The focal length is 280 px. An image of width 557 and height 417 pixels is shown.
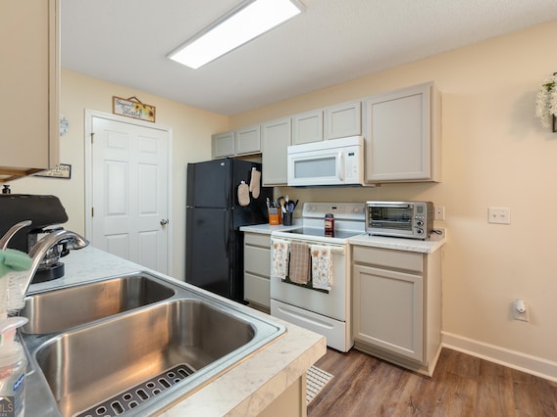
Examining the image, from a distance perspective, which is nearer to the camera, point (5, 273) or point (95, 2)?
point (5, 273)

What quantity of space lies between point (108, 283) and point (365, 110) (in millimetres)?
2274

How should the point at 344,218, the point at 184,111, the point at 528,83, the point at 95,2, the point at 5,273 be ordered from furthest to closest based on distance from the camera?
the point at 184,111 > the point at 344,218 > the point at 528,83 > the point at 95,2 > the point at 5,273

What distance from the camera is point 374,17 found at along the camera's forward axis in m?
1.87

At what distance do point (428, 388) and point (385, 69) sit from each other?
8.46ft

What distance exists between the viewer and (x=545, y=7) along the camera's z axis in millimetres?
1819

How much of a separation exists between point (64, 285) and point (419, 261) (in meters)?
2.00

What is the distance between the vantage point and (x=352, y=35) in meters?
2.07

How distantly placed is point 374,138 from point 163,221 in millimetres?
2466

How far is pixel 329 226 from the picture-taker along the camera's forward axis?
2645 millimetres

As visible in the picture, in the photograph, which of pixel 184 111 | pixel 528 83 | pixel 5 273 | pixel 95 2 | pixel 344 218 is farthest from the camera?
pixel 184 111

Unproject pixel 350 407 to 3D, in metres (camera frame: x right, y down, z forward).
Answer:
(0.42, 1.17, 1.64)

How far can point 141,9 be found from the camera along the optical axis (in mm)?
1731

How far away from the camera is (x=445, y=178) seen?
2349mm

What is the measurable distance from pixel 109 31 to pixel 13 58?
5.21 feet

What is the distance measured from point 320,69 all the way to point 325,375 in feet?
8.34

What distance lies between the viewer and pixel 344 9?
1781 mm

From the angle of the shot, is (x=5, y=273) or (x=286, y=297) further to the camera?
(x=286, y=297)

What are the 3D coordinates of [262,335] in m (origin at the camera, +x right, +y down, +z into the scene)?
(-0.04, 0.33, 0.71)

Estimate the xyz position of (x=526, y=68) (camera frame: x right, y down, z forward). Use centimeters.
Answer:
(175, -100, 204)

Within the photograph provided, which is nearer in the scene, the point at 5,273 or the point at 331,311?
the point at 5,273

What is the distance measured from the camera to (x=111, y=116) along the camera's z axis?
2.79 metres

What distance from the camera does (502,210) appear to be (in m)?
2.12
